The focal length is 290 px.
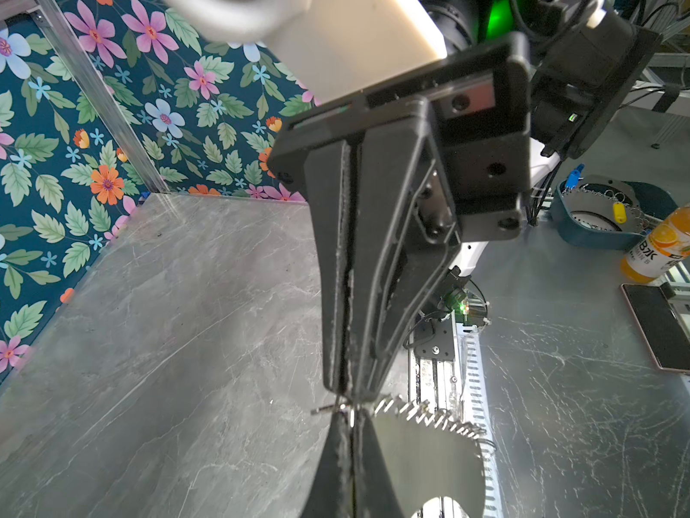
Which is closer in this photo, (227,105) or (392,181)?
(392,181)

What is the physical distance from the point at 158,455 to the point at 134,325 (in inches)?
9.58

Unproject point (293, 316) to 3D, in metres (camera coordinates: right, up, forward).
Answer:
(-0.103, -0.108, 0.582)

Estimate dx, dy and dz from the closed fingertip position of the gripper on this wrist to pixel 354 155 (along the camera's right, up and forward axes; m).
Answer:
(0.001, 0.087, 0.011)

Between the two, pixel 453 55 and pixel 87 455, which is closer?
pixel 453 55

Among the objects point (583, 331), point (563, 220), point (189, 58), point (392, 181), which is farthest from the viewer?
point (563, 220)

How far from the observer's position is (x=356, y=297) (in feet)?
0.290

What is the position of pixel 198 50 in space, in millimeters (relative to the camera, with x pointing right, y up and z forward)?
(-290, 387, 585)

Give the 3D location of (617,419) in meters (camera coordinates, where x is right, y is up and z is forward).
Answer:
(0.442, -0.242, 0.449)

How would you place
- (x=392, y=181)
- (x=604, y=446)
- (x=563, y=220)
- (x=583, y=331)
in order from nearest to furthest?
(x=392, y=181) → (x=604, y=446) → (x=583, y=331) → (x=563, y=220)

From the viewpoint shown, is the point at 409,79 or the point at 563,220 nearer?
the point at 409,79

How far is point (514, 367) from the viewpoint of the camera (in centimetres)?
50.1

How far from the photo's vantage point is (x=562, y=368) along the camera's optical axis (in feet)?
1.628

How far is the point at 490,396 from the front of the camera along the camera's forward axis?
1.563 ft

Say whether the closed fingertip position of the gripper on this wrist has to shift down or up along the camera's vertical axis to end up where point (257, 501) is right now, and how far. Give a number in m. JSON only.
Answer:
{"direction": "down", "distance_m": 0.274}

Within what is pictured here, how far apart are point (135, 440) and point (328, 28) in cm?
60.4

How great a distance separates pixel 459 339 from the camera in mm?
528

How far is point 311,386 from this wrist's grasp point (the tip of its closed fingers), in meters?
0.442

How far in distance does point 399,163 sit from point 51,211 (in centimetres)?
81.4

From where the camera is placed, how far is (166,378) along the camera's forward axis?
20.52 inches

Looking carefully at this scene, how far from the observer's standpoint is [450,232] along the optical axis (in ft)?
0.378

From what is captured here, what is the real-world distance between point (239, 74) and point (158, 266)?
1.410ft

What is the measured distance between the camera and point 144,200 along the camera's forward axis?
0.824m

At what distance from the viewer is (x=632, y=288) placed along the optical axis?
0.572 m

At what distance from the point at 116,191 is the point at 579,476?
1088mm

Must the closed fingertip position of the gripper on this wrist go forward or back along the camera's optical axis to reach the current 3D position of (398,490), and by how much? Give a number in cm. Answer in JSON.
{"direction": "back", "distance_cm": 3.1}

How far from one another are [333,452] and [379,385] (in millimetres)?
24
